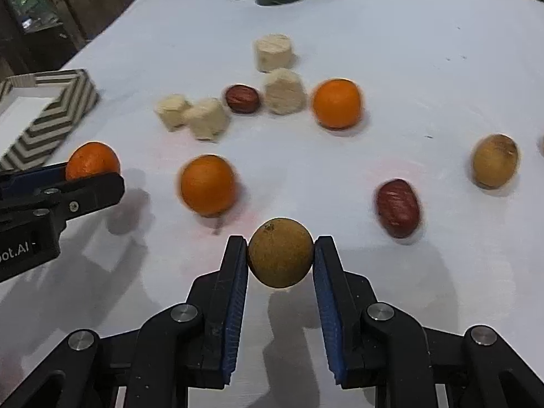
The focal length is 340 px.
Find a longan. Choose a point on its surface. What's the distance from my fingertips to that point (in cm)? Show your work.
Where the fingertips would meet: pixel (275, 255), depth: about 12.9 cm
Longan: pixel (280, 252), depth: about 11.2 cm
Ahead = object depth - fingertip depth = 11.2 - 12.9 = -1.7 cm
Right of the fingertips: about 0.1 cm
Down from the fingertips: about -0.6 cm
Total distance = sqrt(ahead^2 + right^2 + down^2) = sqrt((-1.7)^2 + 0.1^2 + (-0.6)^2) = 1.8 cm
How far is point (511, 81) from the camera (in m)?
0.205
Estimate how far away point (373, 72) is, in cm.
24.2
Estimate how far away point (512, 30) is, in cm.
24.9
